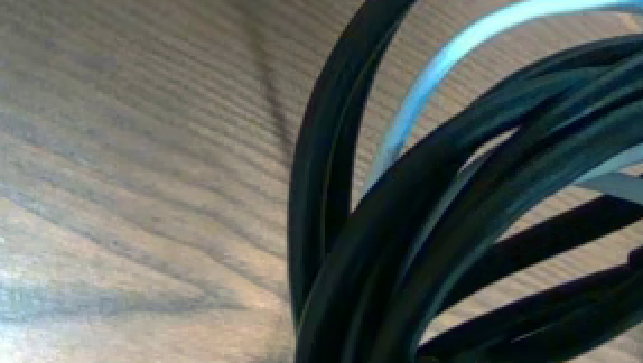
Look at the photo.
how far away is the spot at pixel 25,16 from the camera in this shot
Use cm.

That's 21.0 cm.

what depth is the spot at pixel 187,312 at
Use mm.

Estimated at 249 mm.

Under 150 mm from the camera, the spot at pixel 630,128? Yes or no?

yes

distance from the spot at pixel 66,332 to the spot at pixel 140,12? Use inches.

4.0 in or so.

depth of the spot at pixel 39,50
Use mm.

The depth is 214 mm.

